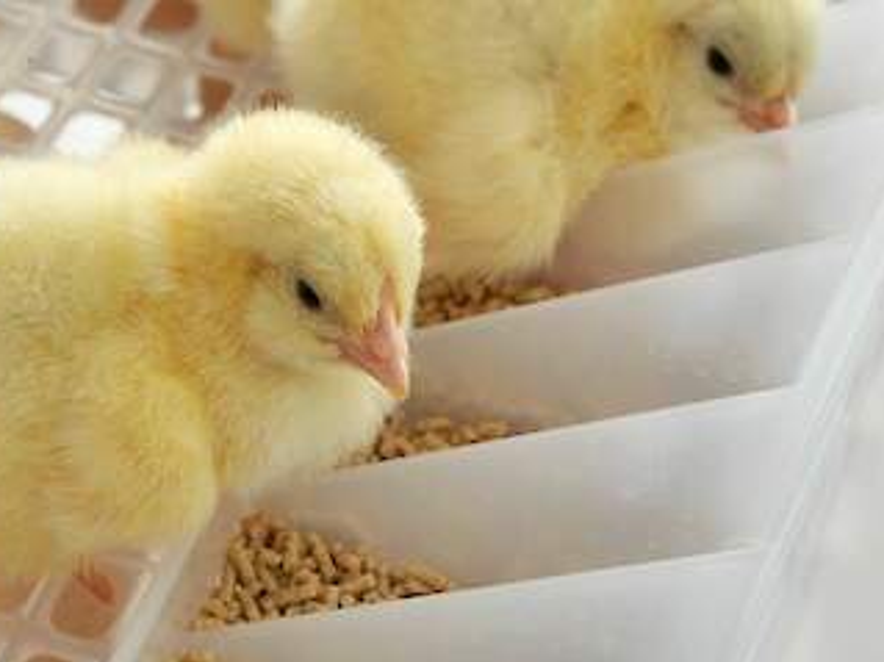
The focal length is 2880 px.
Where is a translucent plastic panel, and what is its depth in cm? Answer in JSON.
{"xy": [569, 494], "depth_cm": 45.2}
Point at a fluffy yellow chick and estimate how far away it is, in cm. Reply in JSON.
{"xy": [120, 344], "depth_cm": 42.7}
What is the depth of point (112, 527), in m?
0.430
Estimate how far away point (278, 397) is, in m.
0.441
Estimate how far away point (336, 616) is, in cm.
44.6
